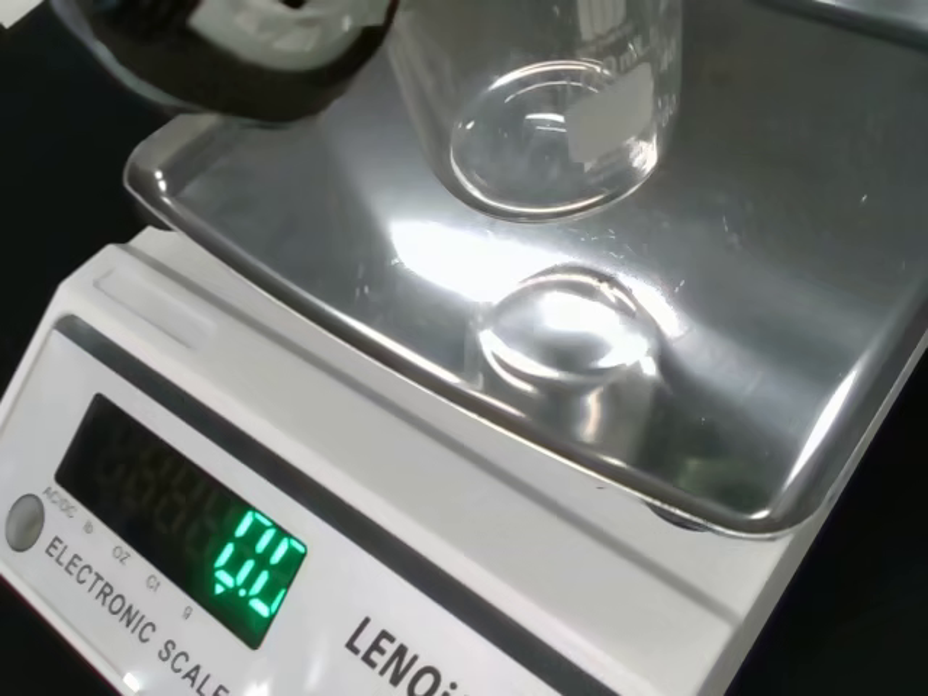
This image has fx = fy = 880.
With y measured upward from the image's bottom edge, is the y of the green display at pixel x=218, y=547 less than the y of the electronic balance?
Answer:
yes
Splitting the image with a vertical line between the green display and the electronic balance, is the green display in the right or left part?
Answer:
left
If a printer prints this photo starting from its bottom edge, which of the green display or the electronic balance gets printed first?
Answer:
the green display
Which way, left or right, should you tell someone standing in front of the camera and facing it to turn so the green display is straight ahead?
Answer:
right
